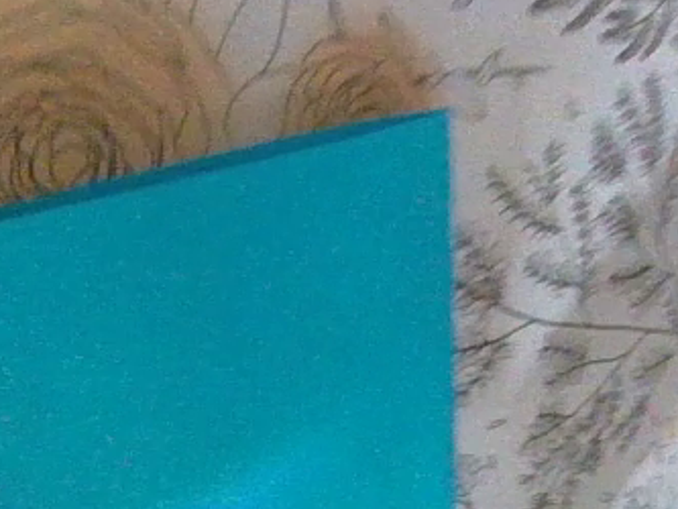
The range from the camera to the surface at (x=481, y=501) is 15.5 centimeters.
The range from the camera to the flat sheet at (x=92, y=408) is 8.9 centimeters.
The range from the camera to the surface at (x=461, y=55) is 12.5 centimeters.
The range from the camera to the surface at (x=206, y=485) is 10.2 centimeters.
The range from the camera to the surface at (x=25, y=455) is 8.5 centimeters.
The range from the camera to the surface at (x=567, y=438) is 17.1 centimeters.
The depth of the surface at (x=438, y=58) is 12.2 centimeters.
